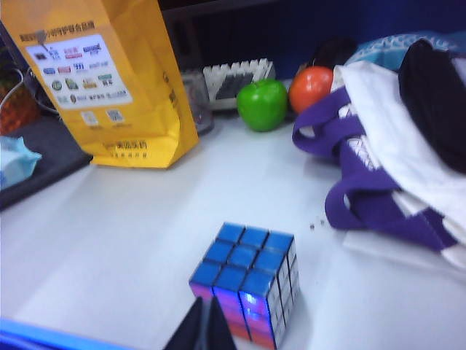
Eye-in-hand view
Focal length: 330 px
<question>Are my finger tips less than 6 cm off from the cube seen at (x=247, y=280)? Answer yes or no.</question>
<answer>No.</answer>
